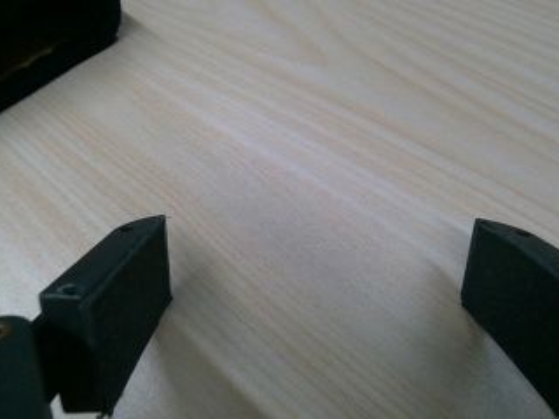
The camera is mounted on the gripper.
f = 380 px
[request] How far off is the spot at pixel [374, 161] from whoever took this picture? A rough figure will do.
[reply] 12 centimeters.
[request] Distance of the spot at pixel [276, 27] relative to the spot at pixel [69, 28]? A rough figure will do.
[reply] Somewhere around 8 centimeters.
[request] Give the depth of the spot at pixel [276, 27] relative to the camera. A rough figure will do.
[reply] Around 16 centimeters.
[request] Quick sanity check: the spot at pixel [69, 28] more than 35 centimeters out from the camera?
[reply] no
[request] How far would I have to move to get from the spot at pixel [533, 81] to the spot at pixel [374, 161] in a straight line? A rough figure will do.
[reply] I'd say 7 centimeters.
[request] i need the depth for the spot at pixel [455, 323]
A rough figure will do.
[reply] Around 10 centimeters.
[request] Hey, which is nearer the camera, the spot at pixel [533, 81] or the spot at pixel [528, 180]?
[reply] The spot at pixel [528, 180], I think.
